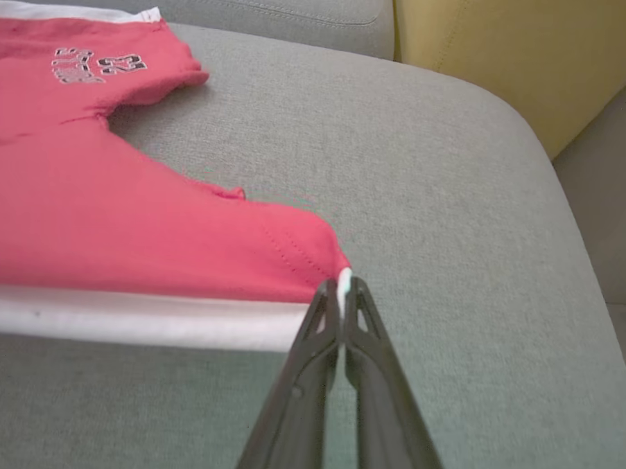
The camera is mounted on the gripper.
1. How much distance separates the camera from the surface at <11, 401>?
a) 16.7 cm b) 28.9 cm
a) 16.7 cm
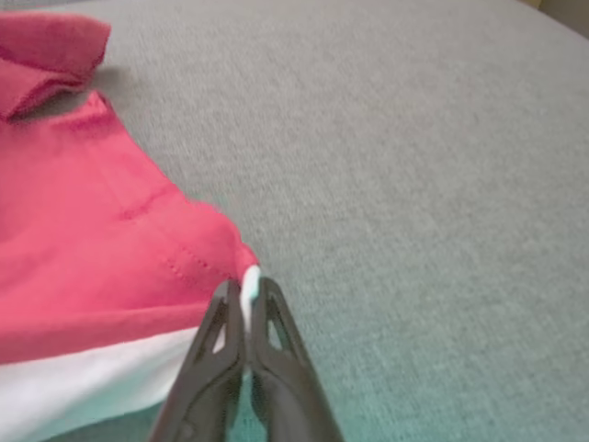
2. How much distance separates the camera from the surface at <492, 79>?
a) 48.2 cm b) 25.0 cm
b) 25.0 cm
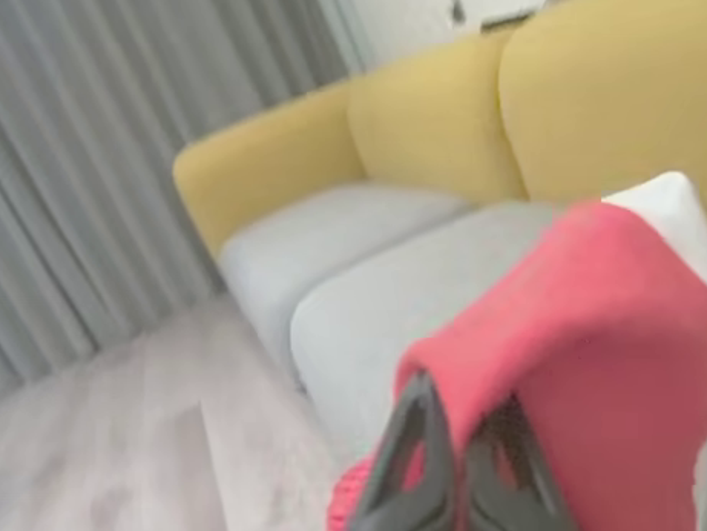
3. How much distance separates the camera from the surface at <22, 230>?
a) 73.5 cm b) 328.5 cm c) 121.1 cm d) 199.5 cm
b) 328.5 cm
